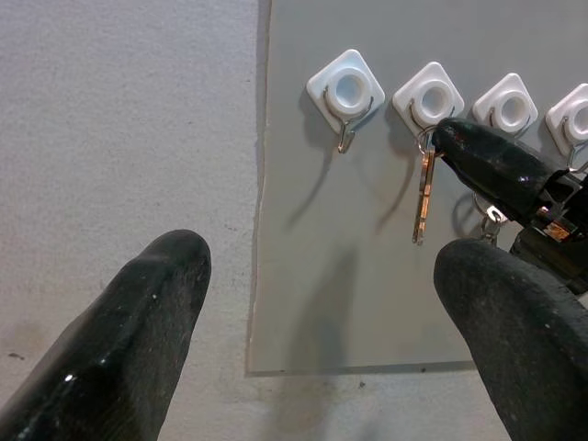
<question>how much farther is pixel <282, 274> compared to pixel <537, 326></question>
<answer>Estimated 0.205 m.</answer>
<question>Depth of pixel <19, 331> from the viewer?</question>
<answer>It's 0.243 m away.</answer>
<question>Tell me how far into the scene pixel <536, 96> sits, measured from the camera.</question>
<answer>I'd say 0.278 m.</answer>
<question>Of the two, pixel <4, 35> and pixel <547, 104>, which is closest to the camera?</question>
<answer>Pixel <4, 35> is closest.</answer>
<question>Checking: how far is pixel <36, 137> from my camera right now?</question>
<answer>Looks like 0.223 m.</answer>
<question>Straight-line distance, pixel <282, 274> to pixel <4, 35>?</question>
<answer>The distance is about 0.218 m.</answer>
